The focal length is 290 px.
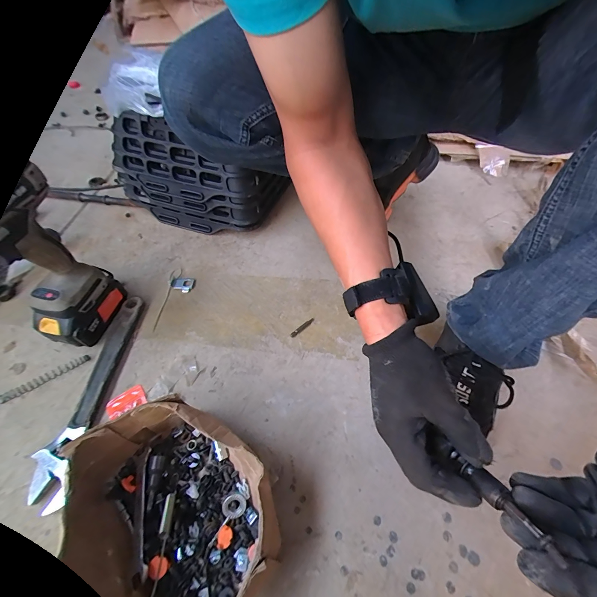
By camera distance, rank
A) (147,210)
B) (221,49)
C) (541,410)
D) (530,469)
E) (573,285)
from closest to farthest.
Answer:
1. (573,285)
2. (221,49)
3. (530,469)
4. (541,410)
5. (147,210)

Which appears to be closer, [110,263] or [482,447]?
[482,447]

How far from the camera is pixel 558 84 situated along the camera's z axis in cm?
25.1

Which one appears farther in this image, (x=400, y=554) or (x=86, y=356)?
(x=86, y=356)

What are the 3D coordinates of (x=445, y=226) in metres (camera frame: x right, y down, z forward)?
(0.313, -0.154, 0.623)

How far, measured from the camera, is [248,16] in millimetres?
219

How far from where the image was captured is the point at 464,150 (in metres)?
0.747

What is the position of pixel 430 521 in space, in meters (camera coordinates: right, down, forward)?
(0.152, 0.256, 0.338)

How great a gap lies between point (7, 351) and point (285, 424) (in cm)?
46.4

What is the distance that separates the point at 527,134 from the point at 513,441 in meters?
0.381

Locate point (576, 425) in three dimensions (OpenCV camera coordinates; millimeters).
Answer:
(377, 172, 398)

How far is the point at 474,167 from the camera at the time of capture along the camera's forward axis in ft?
2.477

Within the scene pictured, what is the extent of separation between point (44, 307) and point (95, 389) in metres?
0.136

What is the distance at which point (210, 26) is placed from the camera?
0.979 feet

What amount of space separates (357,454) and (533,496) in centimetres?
20.0

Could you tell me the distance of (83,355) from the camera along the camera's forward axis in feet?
1.521

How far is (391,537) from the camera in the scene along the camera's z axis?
329 mm

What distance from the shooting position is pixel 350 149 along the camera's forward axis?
317mm

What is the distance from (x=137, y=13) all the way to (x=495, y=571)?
1293mm

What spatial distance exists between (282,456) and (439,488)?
200mm

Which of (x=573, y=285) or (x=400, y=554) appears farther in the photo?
(x=400, y=554)

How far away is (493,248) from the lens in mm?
582

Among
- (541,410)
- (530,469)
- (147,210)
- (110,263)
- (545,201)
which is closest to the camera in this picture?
(545,201)
